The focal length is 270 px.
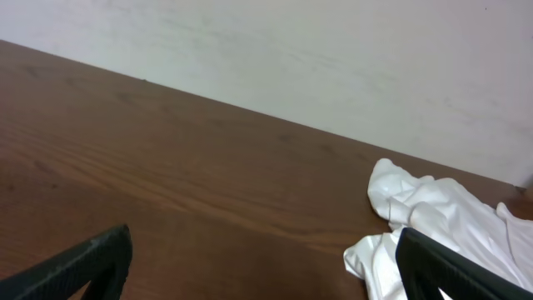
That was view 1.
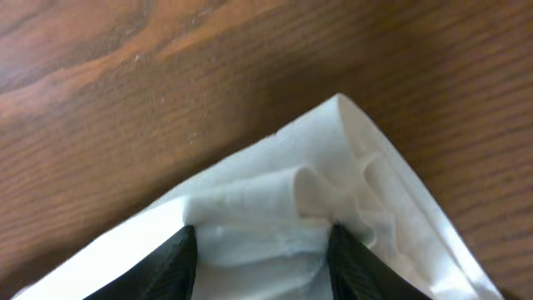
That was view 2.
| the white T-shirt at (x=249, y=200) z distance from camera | 10 centimetres |
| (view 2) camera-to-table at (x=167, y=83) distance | 12 centimetres |
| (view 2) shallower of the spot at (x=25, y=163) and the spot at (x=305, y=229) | the spot at (x=305, y=229) |
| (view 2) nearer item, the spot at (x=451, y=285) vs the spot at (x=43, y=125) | the spot at (x=451, y=285) |
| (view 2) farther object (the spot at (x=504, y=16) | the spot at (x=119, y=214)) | the spot at (x=119, y=214) |
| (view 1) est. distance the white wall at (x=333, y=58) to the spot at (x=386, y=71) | 11 centimetres |
